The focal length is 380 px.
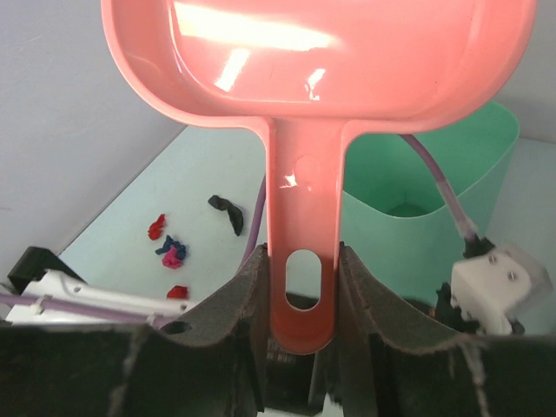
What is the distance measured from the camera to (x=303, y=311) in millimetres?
134

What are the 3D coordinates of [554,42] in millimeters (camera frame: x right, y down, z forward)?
(429, -258, 541)

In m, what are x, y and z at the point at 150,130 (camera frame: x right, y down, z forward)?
(-0.340, -0.209, 1.039)

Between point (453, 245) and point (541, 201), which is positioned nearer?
point (453, 245)

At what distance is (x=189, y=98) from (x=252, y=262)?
0.218 feet

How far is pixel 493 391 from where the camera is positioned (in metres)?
0.03

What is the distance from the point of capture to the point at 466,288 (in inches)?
10.69

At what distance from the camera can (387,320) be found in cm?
7.8

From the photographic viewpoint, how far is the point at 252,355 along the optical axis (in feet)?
0.25

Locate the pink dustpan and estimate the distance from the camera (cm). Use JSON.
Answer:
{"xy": [312, 61], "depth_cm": 14.5}

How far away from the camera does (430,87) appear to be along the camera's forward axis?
0.14 metres

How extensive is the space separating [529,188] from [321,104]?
0.63m

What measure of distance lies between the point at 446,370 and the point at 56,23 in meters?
0.97

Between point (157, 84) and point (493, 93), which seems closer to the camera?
point (493, 93)

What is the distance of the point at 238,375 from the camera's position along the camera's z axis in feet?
0.21

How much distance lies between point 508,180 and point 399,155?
0.24 meters

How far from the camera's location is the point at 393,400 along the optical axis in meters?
0.06

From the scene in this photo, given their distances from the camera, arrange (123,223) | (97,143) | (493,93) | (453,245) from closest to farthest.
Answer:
1. (493,93)
2. (453,245)
3. (123,223)
4. (97,143)
